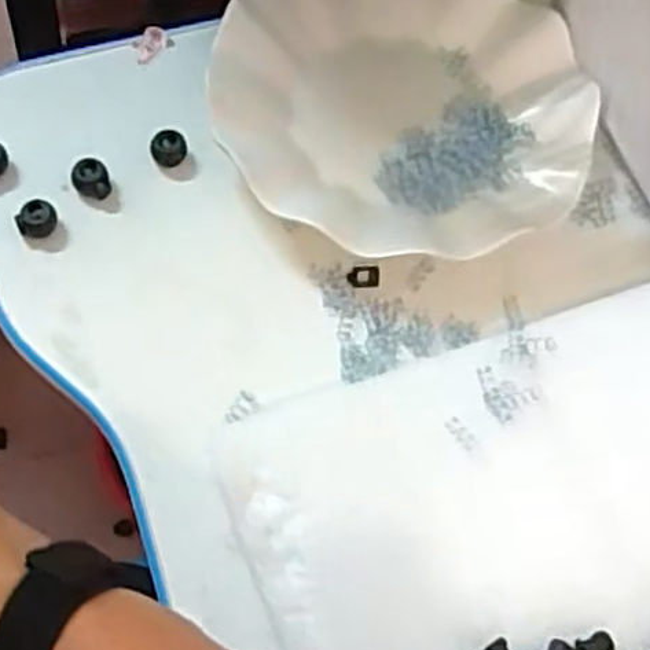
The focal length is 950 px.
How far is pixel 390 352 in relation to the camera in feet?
1.455

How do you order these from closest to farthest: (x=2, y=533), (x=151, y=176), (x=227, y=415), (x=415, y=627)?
(x=2, y=533) → (x=415, y=627) → (x=227, y=415) → (x=151, y=176)

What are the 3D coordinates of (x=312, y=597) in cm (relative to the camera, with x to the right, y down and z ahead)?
(-0.5, 11.2, 38.4)

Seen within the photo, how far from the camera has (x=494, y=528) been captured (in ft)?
1.323

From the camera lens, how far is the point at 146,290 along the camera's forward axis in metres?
0.447

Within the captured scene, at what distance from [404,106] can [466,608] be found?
255 mm

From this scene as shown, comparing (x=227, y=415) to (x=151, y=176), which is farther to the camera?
(x=151, y=176)

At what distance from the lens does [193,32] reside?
1.686ft

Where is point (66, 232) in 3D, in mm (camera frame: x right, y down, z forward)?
(-124, -44, 450)

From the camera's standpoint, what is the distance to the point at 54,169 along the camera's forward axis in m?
0.462

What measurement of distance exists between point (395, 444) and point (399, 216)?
0.113 m

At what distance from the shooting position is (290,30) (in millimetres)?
501

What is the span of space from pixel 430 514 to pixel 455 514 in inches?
0.41

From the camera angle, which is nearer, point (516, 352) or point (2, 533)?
point (2, 533)

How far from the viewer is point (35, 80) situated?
1.615 ft

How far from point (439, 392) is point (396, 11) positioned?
0.213m

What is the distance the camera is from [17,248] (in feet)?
1.459

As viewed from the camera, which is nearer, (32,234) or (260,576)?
(260,576)

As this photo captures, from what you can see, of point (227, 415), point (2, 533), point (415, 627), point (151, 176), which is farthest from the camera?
point (151, 176)

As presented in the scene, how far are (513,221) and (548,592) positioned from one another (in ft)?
0.552

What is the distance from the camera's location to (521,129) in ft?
1.628

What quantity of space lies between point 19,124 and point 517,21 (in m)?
0.260

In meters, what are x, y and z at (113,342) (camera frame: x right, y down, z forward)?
(-0.098, 0.008, 0.431)
